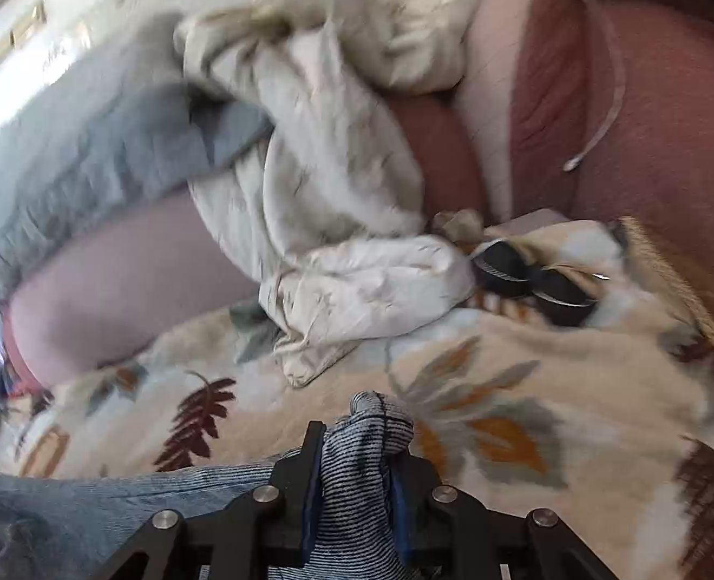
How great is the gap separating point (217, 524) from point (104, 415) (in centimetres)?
35.1

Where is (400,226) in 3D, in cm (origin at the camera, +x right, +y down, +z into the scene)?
(3.7, -5.4, 27.7)

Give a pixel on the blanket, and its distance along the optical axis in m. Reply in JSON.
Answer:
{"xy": [534, 372], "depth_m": 0.199}

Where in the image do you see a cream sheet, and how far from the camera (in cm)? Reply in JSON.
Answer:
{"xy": [345, 232], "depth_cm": 29.9}

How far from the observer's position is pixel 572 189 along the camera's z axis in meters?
0.38

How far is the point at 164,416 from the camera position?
0.851 ft

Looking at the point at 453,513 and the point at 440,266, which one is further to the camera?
the point at 440,266

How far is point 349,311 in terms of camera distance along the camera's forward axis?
10.01 inches

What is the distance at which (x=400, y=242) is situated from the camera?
0.27 metres

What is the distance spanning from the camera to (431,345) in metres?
0.24

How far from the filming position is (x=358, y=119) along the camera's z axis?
0.26 m

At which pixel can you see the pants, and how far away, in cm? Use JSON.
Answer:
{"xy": [360, 481], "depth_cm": 9.4}

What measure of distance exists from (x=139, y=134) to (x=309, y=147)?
17.3cm

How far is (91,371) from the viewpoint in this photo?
0.35 meters

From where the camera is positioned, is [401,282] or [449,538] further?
[401,282]

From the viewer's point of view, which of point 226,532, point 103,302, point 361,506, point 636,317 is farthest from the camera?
point 103,302

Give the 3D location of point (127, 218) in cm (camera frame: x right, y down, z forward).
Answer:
(-26.2, -9.4, 31.5)

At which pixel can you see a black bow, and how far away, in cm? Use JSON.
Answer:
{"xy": [529, 281], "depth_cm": 24.0}

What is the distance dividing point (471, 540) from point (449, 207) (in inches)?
13.90

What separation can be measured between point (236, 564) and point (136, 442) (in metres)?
0.28

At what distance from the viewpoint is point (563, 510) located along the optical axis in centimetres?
12.8
